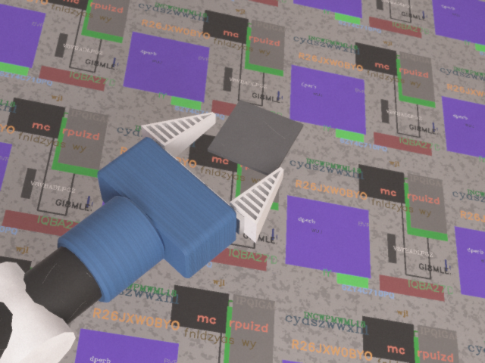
estimated depth of the tile near (255, 138):
82.4 cm
excess range of point (332, 243) relative to point (19, 299):
28.9 cm
viewer distance to point (200, 181):
77.0 cm
